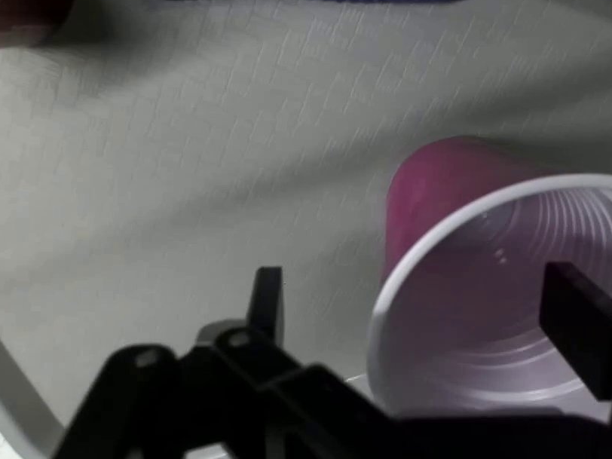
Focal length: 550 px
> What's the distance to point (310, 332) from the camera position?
Depth: 27.5 cm.
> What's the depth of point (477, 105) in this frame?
The depth is 23.2 cm.
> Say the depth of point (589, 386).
13.6 cm, roughly.
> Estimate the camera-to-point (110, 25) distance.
22.7 cm.
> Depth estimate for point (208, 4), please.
Estimated at 22.3 cm.
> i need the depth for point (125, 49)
Maybe 23.0 cm.
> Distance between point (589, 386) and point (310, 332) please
About 15.6 cm apart.
